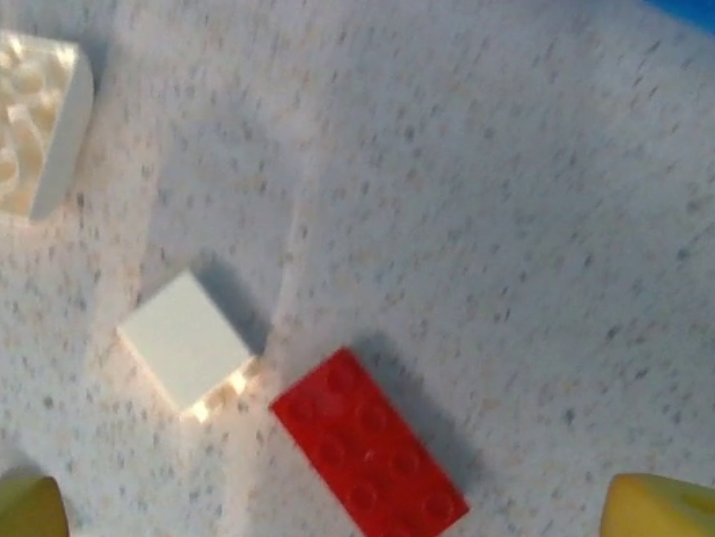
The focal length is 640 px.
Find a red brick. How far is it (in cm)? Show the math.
Position in the image: (369, 456)
Edges: (328, 488), (409, 427)
Apparent size = sqrt((409 - 328)**2 + (488 - 427)**2) = 101 px
True size ~ 3.1 cm
Depth = focal length * true size / apparent size = 640 * 3.1 / 101 = 19.6 cm
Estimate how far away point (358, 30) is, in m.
0.238
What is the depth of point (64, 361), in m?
0.230
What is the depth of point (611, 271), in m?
0.218
